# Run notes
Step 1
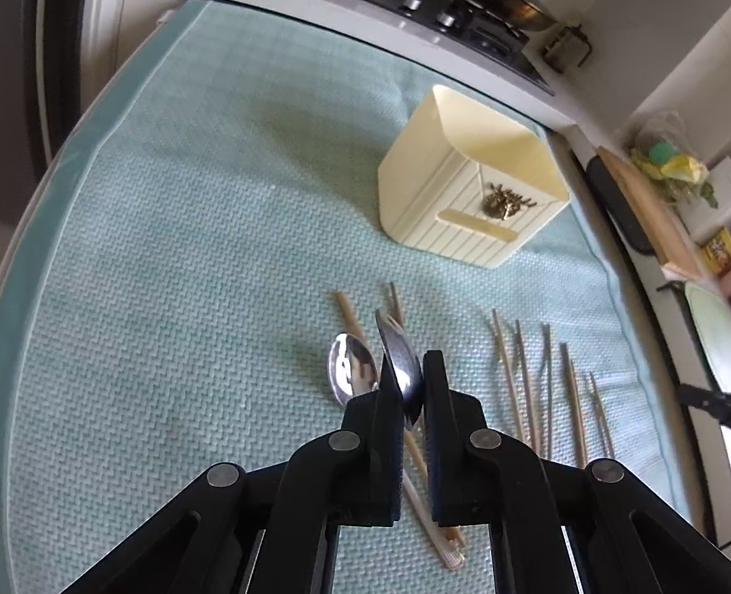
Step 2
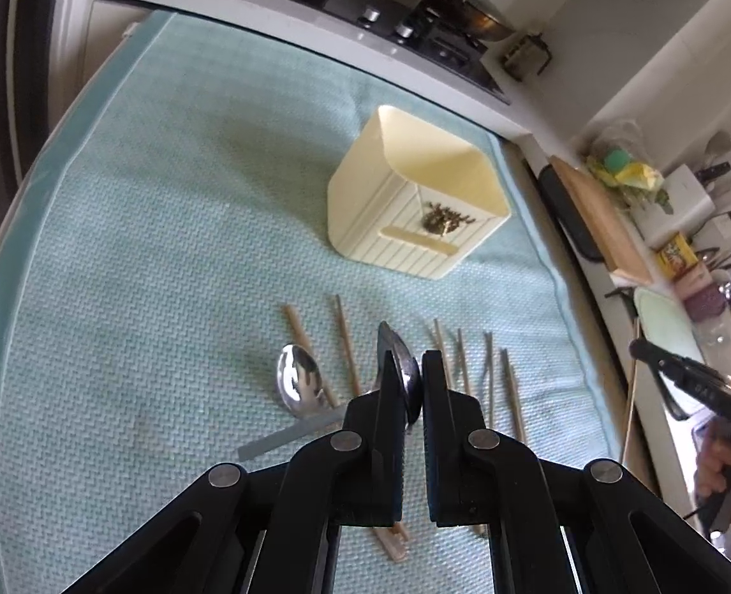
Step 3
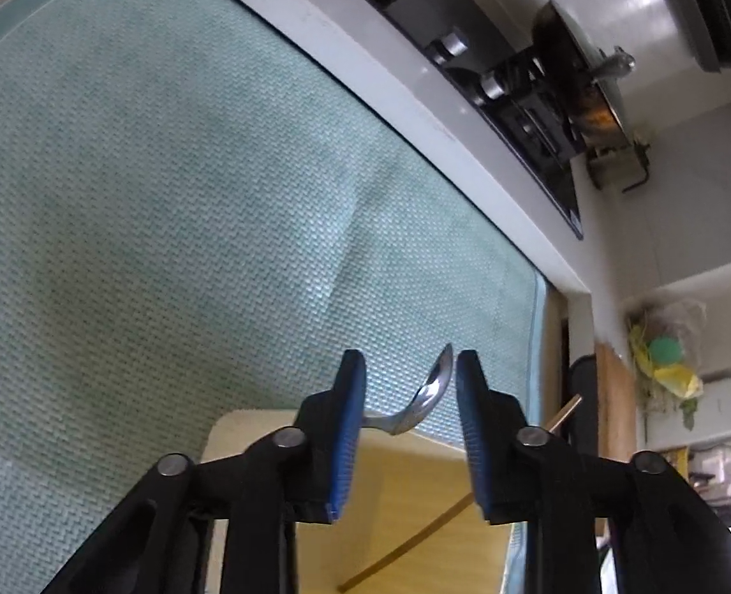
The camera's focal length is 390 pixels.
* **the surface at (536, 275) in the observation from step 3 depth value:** 0.592 metres
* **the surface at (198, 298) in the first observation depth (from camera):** 0.283 metres
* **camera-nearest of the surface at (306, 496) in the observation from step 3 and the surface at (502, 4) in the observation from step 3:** the surface at (306, 496) in the observation from step 3
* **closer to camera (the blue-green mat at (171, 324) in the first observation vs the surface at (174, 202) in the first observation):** the blue-green mat at (171, 324) in the first observation
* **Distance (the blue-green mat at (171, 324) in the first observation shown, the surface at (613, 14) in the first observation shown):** 1.451 metres
